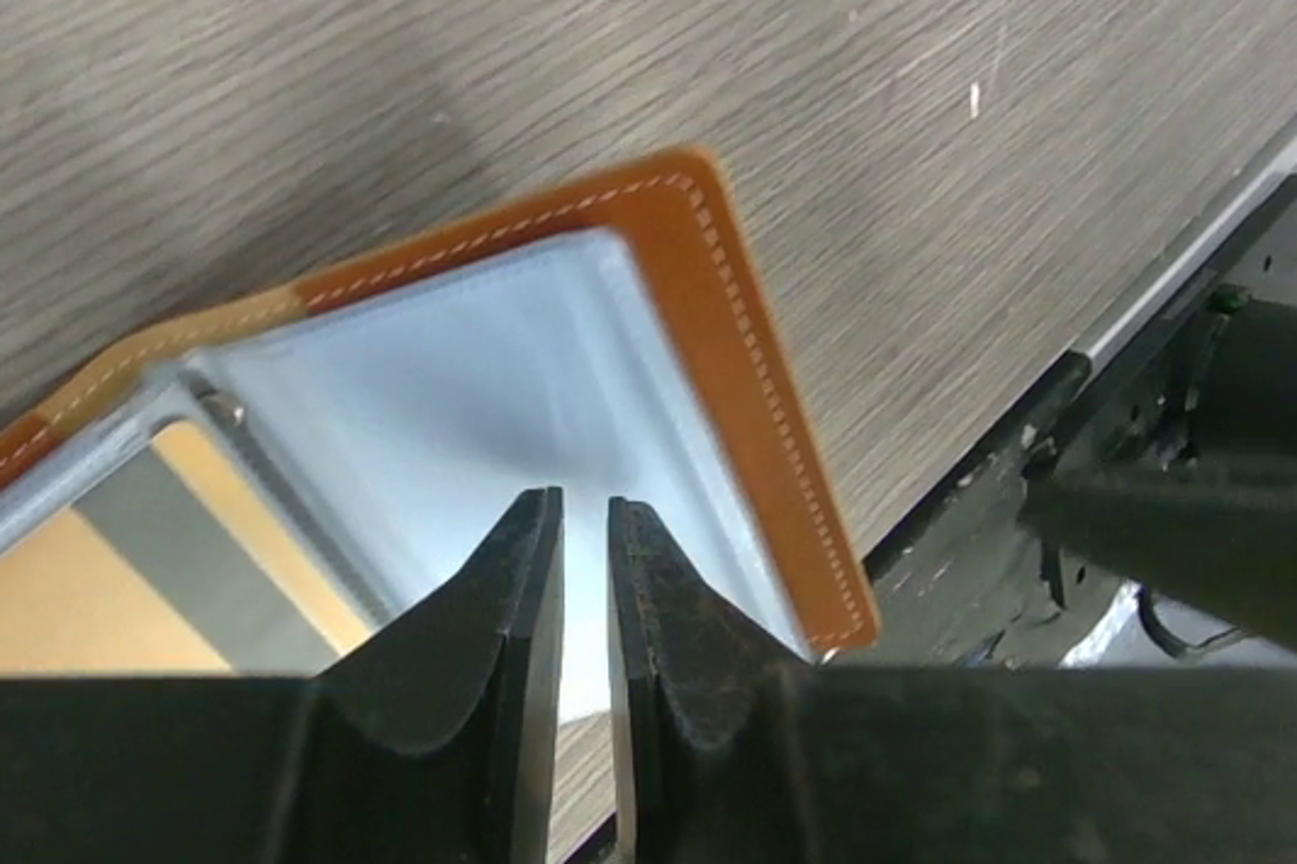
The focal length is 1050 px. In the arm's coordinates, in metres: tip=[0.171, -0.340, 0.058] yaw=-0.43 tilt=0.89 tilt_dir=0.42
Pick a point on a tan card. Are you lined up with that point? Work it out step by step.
Tan card: pixel (18, 616)
Where the gripper would land if lowered vertically: (413, 440)
Gap right in the picture ~ -0.066 m
Gap up in the picture ~ -0.009 m
Picture right, in the arm's axes = (cos(yaw), sin(yaw)) = (cos(-0.43), sin(-0.43)) = (0.909, -0.417)
Picture up, in the arm's axes = (-sin(yaw), cos(yaw)) = (0.417, 0.909)
Move = gap right * picture right + gap up * picture up = -0.066 * (0.909, -0.417) + (-0.009) * (0.417, 0.909) = (-0.064, 0.019) m
Goal = tip + move = (0.171, -0.340) + (-0.064, 0.019) = (0.107, -0.321) m
Length of the move = sqrt((-0.064)**2 + 0.019**2) = 0.067 m
Lined up (within 0.02 m)? 0.067 >= 0.02, so no
